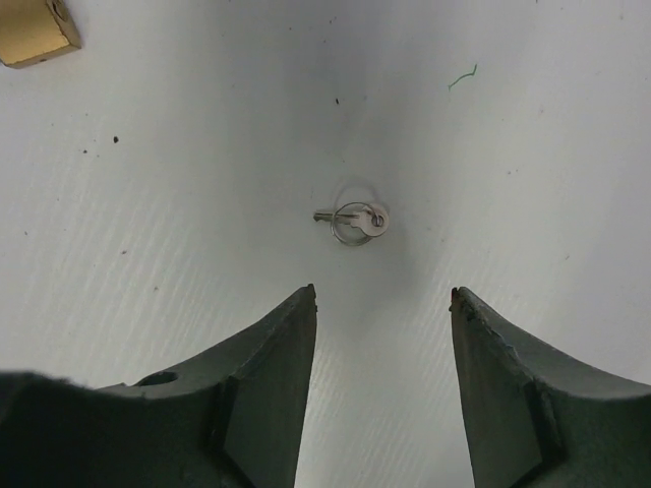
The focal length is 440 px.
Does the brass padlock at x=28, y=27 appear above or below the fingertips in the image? above
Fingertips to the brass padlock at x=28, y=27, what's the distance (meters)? 0.163
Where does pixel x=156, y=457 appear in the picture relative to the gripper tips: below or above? below
